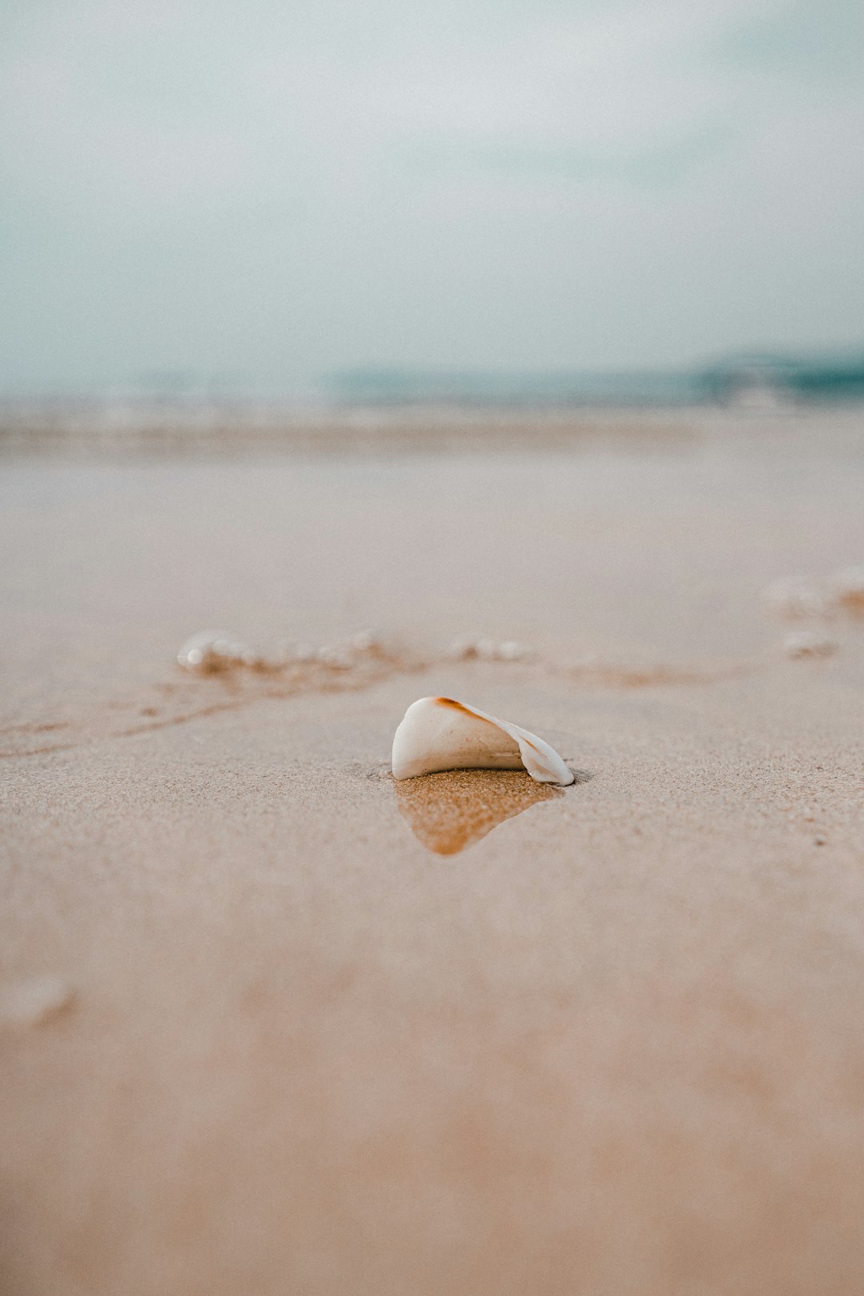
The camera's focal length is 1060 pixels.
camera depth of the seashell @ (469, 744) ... 0.236 m
